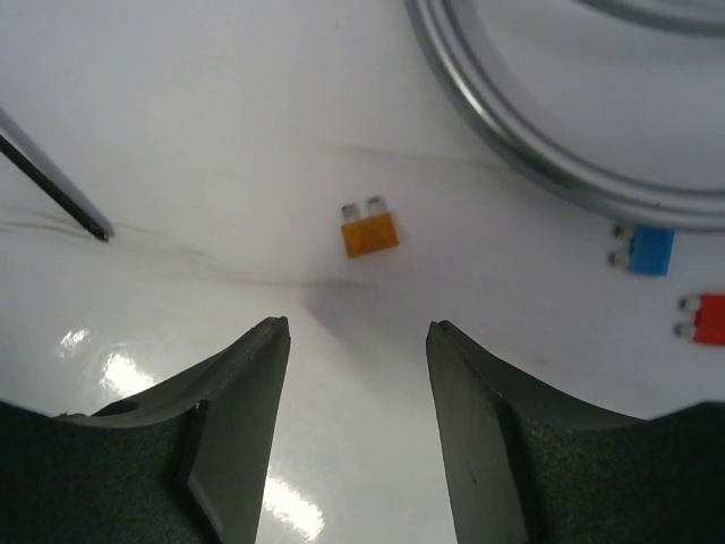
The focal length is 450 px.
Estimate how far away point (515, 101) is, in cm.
15.5
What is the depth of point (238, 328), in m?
0.17
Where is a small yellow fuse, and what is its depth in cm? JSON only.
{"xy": [370, 235], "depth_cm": 16.1}
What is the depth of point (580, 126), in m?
0.15
